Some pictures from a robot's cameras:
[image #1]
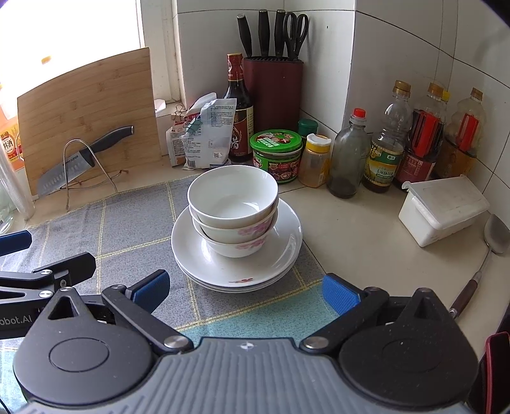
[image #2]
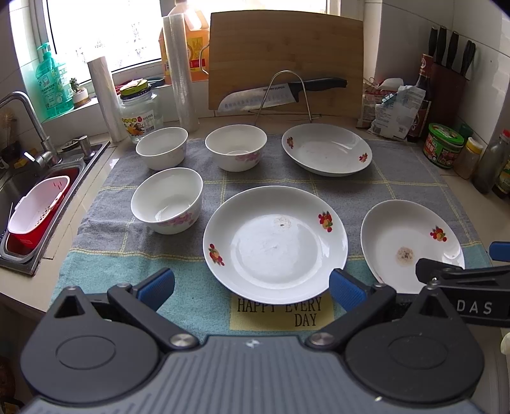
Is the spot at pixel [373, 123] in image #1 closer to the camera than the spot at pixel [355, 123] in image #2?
yes
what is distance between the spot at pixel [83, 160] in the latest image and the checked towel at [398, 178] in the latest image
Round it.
77 centimetres
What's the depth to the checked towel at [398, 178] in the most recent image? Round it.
41 centimetres
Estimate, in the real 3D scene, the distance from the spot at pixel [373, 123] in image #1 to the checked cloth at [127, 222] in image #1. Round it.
52 centimetres
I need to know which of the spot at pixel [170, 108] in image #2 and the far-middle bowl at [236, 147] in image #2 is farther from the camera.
the spot at pixel [170, 108] in image #2
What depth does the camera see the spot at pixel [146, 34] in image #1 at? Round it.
42 centimetres
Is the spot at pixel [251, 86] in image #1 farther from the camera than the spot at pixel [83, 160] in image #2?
no
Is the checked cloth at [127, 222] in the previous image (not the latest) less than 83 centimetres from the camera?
yes
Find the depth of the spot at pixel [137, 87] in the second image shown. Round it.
45 centimetres
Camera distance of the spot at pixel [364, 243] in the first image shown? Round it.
36 centimetres
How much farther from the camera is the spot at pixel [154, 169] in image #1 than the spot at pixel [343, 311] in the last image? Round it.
27 centimetres
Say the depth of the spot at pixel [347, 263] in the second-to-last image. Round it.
33 centimetres
